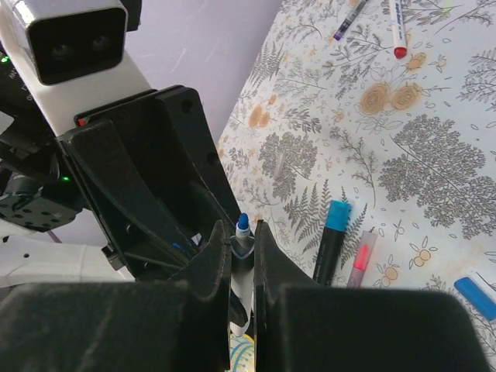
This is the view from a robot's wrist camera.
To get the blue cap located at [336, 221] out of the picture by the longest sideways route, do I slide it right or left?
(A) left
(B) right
A
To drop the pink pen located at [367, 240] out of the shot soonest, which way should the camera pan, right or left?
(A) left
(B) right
A
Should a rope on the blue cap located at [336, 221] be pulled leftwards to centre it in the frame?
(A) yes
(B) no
A
